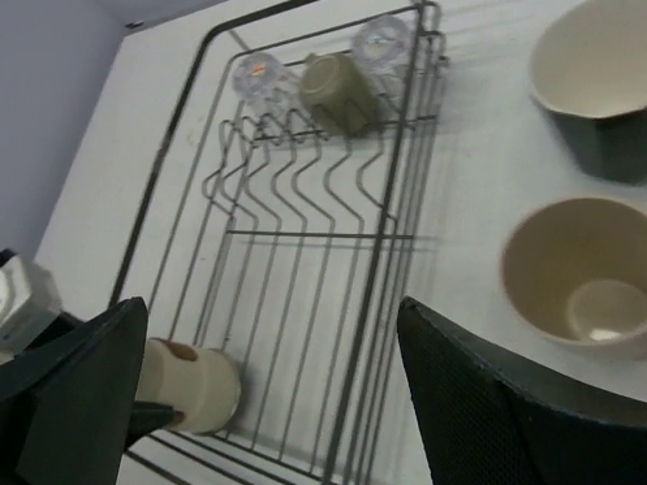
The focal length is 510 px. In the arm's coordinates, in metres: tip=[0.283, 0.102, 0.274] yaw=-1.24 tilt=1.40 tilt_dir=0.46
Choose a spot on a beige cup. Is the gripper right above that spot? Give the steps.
Beige cup: at (335, 94)
Where the gripper would land: (513, 399)
Offset right in the image ≈ -0.078 m
Offset up in the image ≈ 0.252 m
Image right, in the arm's axes = (cos(yaw), sin(yaw)) = (cos(-1.24), sin(-1.24)) = (0.325, -0.946)
Image up, in the arm's axes = (-sin(yaw), cos(yaw)) = (0.946, 0.325)
Move = offset right * image right + offset up * image up = -0.078 * (0.325, -0.946) + 0.252 * (0.946, 0.325) = (0.213, 0.156) m
Target = tip + move = (0.283, 0.102) + (0.213, 0.156) = (0.496, 0.258) m
Length of the move = sqrt(0.213^2 + 0.156^2) = 0.264 m
Lined up (within 0.02 m)? 0.264 >= 0.02, so no
